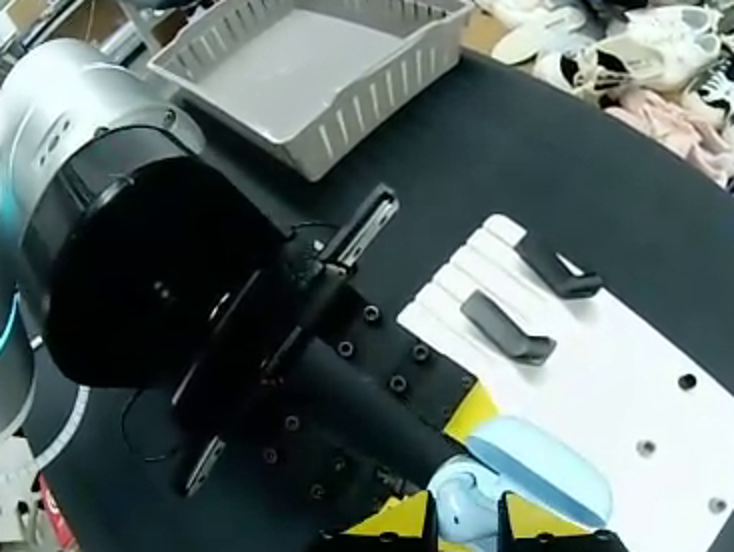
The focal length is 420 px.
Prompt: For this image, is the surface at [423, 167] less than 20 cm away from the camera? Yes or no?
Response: no

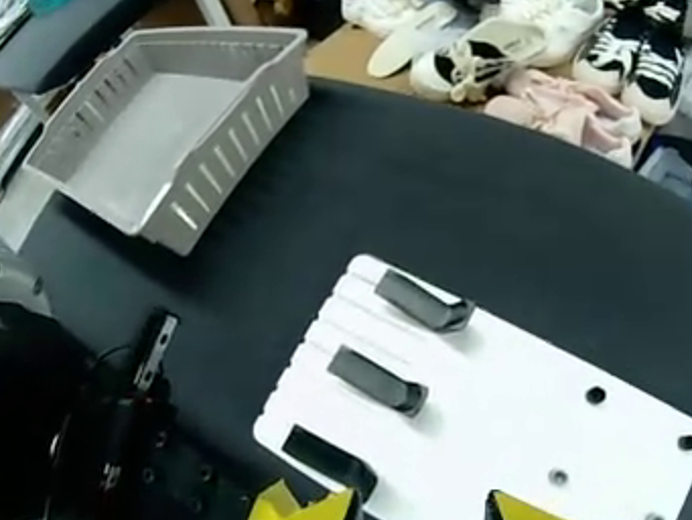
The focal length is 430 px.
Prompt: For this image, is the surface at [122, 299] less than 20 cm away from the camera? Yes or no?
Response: no

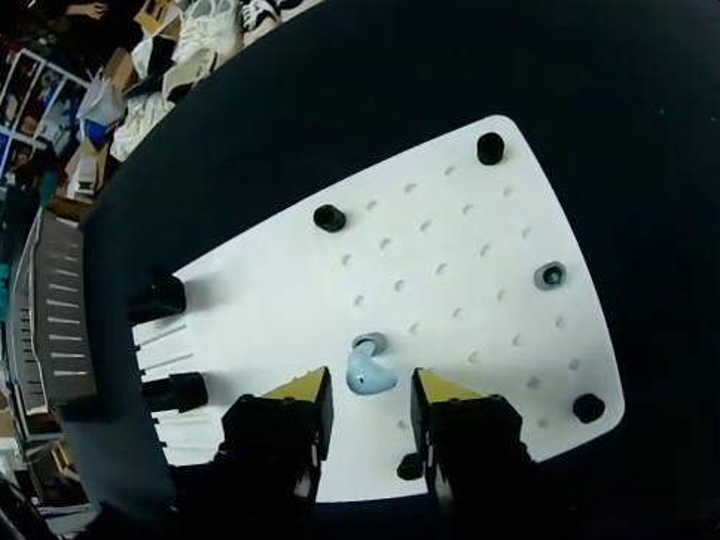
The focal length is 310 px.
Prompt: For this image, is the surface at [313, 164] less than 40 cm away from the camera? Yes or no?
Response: yes

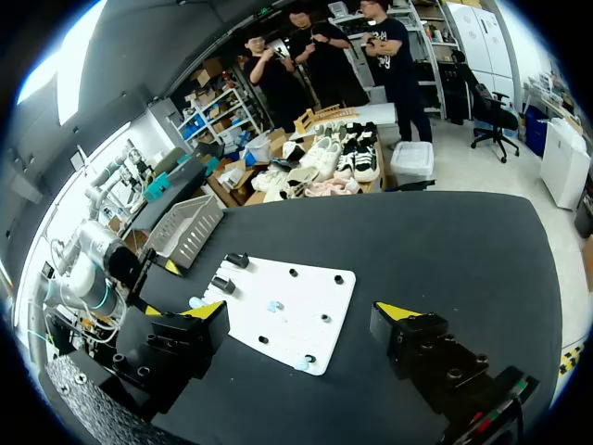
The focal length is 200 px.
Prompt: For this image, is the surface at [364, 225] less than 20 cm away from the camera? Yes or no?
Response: no

